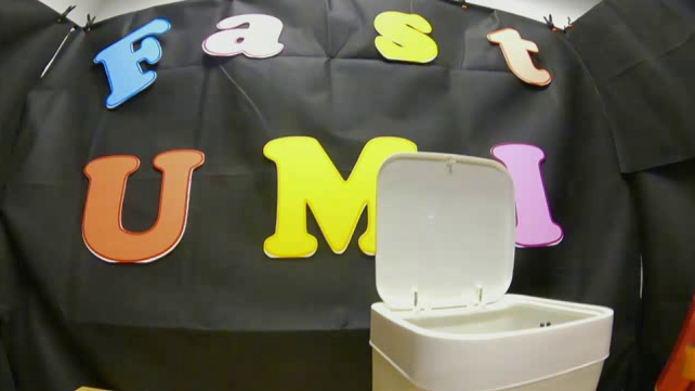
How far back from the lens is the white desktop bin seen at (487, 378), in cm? approximately 16.4 centimetres
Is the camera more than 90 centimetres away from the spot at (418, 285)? no
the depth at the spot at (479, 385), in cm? approximately 16.3 centimetres
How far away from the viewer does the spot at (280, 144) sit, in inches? approximately 28.6 inches
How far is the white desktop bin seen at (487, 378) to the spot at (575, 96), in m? approximately 1.043 metres
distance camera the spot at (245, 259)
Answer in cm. approximately 62.8 centimetres
